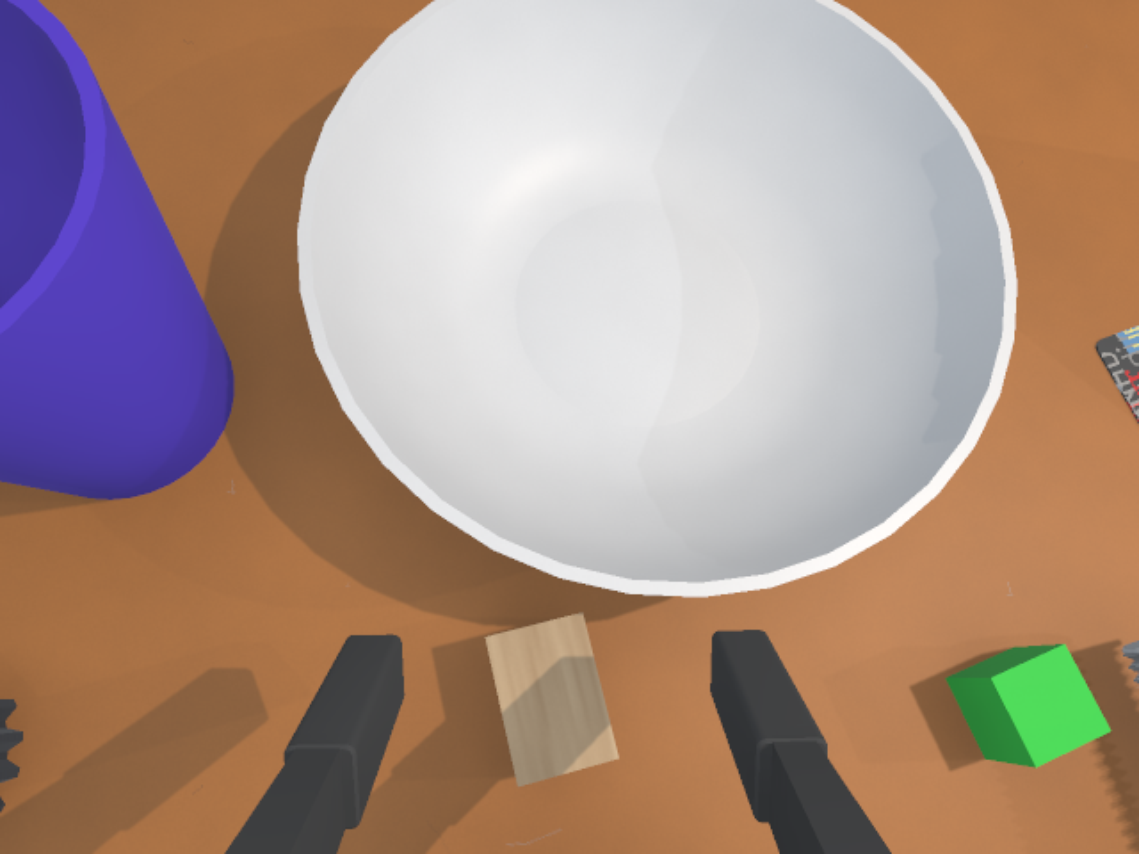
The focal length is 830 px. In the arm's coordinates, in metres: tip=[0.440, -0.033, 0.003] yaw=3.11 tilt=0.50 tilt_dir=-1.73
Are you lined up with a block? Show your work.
Block: pixel (550, 700)
Where the gripper would land: (547, 668)
Gap right in the picture ~ 0.000 m
Gap up in the picture ~ -0.007 m
Picture right, in the arm's axes = (cos(yaw), sin(yaw)) = (cos(3.11), sin(3.11)) = (-1.000, 0.032)
Picture up, in the arm's axes = (-sin(yaw), cos(yaw)) = (-0.032, -1.000)
Move = gap right * picture right + gap up * picture up = 0.000 * (-1.000, 0.032) + (-0.007) * (-0.032, -1.000) = (0.000, 0.007) m
Target = tip + move = (0.440, -0.033) + (0.000, 0.007) = (0.440, -0.026) m
Length of the move = sqrt(0.000**2 + 0.007**2) = 0.007 m
Lined up (within 0.02 m)? 0.007 < 0.02, so yes
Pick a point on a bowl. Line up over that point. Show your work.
Bowl: pixel (657, 283)
Where the gripper would land: (547, 668)
Gap right in the picture ~ 0.033 m
Gap up in the picture ~ 0.107 m
Picture right, in the arm's axes = (cos(yaw), sin(yaw)) = (cos(3.11), sin(3.11)) = (-1.000, 0.032)
Picture up, in the arm's axes = (-sin(yaw), cos(yaw)) = (-0.032, -1.000)
Move = gap right * picture right + gap up * picture up = 0.033 * (-1.000, 0.032) + 0.107 * (-0.032, -1.000) = (-0.036, -0.106) m
Target = tip + move = (0.440, -0.033) + (-0.036, -0.106) = (0.404, -0.139) m
Length of the move = sqrt((-0.036)**2 + (-0.106)**2) = 0.112 m
Lined up already (within 0.02 m)? 0.112 >= 0.02, so no
